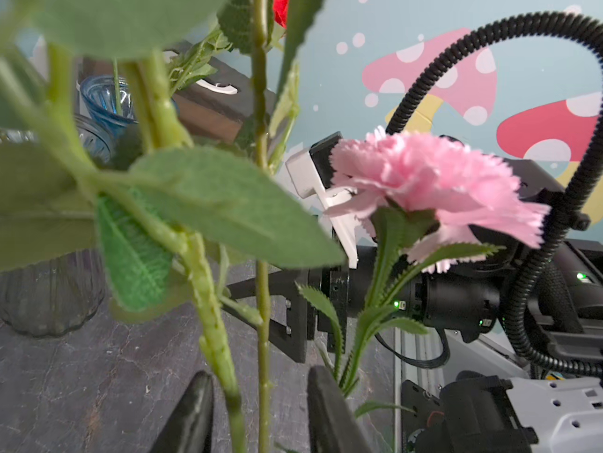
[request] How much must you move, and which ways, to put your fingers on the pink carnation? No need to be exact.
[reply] right: 2 in, up: 2 in, forward: 1 in
